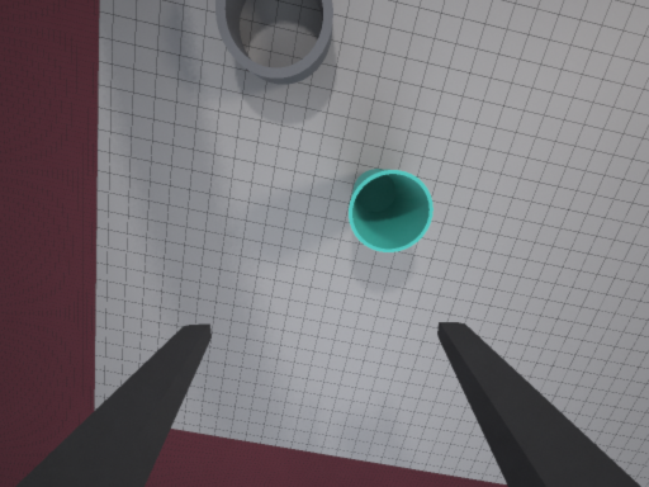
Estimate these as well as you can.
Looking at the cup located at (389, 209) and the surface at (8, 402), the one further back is the surface at (8, 402).
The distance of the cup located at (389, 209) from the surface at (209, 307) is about 9.1 inches.
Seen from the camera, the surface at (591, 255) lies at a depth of 15.3 inches.
